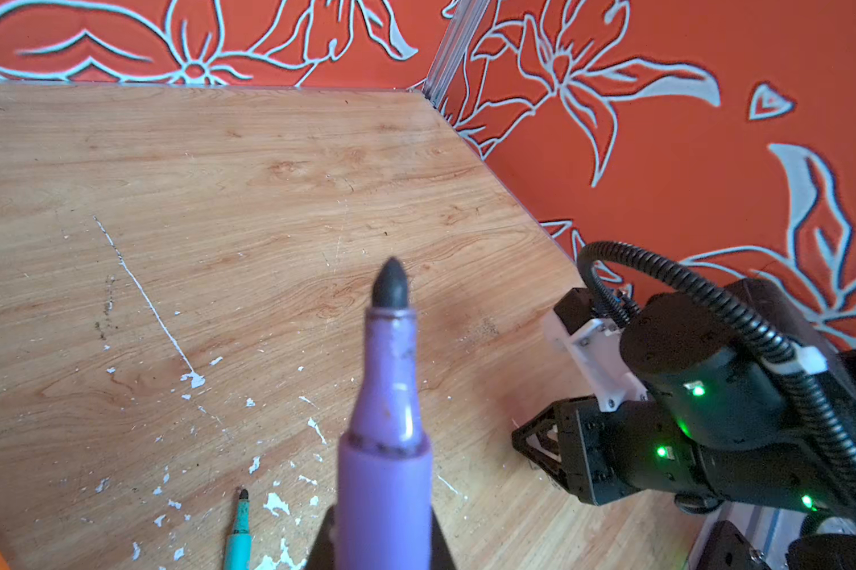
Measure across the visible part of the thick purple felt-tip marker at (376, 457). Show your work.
Actual size ≈ 1.4 cm
Opposite edges: (338, 457), (431, 459)
Size in the image = √((431 - 338)² + (459 - 457)²) = 93 px
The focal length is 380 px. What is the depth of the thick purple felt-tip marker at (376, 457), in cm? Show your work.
Depth = focal length · actual size / size in the image = 380 · 1.4 / 93 = 5.7 cm
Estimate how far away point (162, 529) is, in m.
0.24
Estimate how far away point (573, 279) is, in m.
0.56
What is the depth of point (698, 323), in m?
0.19
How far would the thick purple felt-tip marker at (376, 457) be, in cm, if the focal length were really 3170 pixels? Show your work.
Depth = focal length · actual size / size in the image = 3170 · 1.4 / 93 = 47.7 cm
